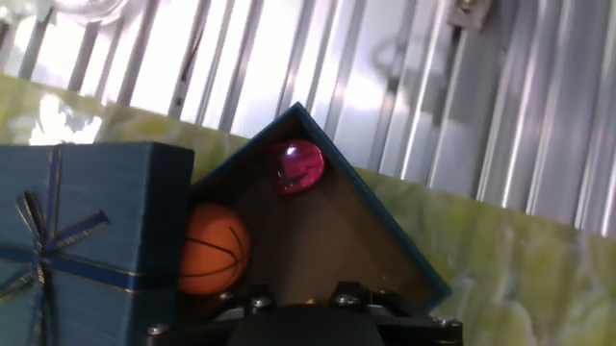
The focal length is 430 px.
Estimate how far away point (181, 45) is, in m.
0.342
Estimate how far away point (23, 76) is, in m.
0.334
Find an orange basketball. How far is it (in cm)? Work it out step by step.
Pixel: (217, 248)
Endpoints: (208, 294), (224, 206)
Size in pixels = sqrt((224 - 208)^2 + (294 - 206)^2) = 89 px
Actual size ≈ 5.6 cm
Depth = focal length * actual size / size in pixels = 430 * 5.6 / 89 = 27.1 cm
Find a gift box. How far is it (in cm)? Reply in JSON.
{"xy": [94, 197], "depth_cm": 24.4}
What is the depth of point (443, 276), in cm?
32.4
